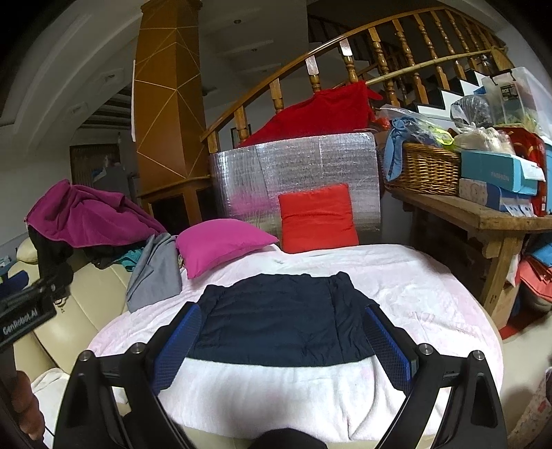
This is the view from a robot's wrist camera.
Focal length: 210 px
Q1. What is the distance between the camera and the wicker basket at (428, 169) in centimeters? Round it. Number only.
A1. 65

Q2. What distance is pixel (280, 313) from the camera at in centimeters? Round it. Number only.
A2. 47

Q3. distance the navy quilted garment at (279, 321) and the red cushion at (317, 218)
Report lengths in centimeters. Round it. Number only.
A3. 71

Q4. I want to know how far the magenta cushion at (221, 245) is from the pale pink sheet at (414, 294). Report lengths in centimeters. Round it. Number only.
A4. 68

